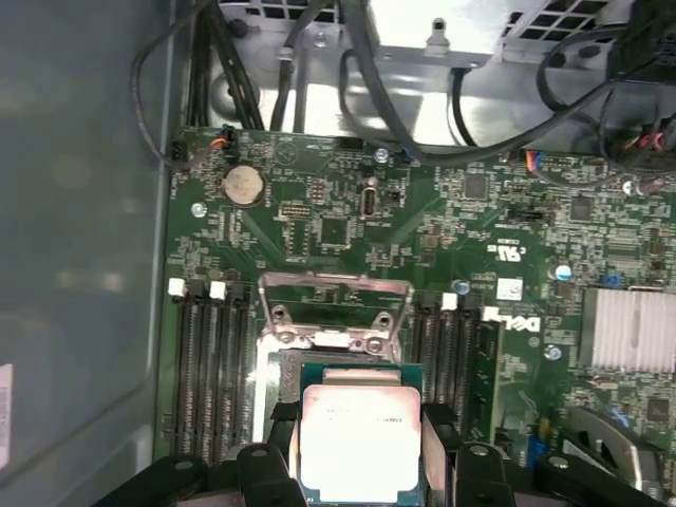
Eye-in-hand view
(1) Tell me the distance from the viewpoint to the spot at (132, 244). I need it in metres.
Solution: I'd estimate 0.190 metres.
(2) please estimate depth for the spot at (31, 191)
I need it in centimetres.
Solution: I'd estimate 12.2 centimetres.
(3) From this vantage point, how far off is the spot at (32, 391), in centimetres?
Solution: The camera is 13.1 centimetres from the spot at (32, 391).
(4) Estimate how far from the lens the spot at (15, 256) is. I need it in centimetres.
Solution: Estimated at 11.8 centimetres.
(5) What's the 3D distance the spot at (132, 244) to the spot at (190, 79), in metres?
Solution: My estimate is 0.105 metres.
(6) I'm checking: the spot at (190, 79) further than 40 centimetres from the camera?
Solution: No
